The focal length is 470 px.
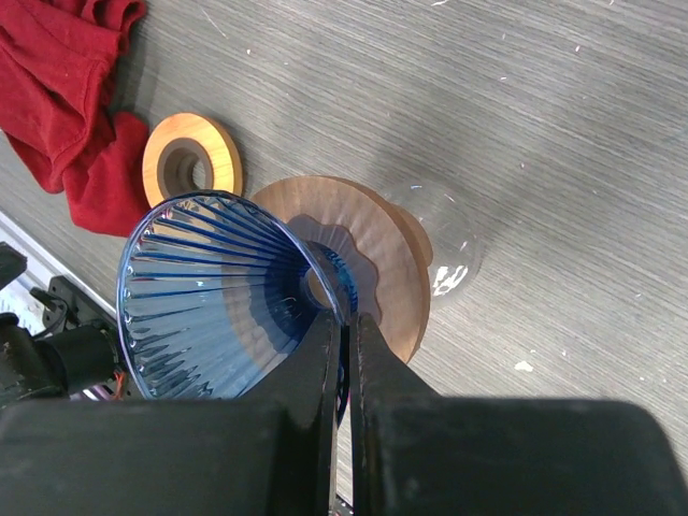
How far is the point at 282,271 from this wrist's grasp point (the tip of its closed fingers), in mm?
52

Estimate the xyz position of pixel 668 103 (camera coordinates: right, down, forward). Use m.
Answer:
(0.177, -0.084, 0.249)

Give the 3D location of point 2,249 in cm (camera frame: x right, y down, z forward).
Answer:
(-13.0, -0.3, 17.8)

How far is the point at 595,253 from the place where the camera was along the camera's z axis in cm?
27.6

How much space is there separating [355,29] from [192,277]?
230mm

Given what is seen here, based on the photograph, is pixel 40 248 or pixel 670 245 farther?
pixel 40 248

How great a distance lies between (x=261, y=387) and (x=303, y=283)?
0.378 ft

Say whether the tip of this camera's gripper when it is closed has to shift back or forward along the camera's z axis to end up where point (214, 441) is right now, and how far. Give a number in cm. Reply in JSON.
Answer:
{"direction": "back", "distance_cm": 11.7}

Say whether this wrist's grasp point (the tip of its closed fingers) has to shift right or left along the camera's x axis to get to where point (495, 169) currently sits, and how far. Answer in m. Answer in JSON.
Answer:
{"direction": "right", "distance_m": 0.096}

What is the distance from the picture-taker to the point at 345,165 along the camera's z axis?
0.342 metres

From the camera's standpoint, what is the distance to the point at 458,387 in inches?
12.97

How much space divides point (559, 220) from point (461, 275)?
71 millimetres

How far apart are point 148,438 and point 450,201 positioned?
296 millimetres

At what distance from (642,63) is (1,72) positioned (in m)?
0.508

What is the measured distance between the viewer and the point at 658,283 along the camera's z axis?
0.864ft

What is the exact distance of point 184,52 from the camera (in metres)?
0.393

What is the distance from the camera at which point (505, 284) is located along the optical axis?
304 mm

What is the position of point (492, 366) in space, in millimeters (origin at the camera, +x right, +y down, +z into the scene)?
(102, 74, 316)

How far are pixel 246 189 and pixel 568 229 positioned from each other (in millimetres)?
245

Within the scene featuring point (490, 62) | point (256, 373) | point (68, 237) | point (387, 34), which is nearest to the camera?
point (256, 373)

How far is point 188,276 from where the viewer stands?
0.176 meters

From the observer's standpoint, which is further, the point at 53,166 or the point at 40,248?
the point at 40,248

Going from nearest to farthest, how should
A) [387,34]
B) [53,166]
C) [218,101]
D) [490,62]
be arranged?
[490,62]
[387,34]
[218,101]
[53,166]

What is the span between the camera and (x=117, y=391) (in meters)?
0.483

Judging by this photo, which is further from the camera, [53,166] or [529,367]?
[53,166]

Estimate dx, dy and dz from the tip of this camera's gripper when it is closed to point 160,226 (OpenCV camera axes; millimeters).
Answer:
(-62, -31, 9)

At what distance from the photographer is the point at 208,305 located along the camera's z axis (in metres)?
0.184
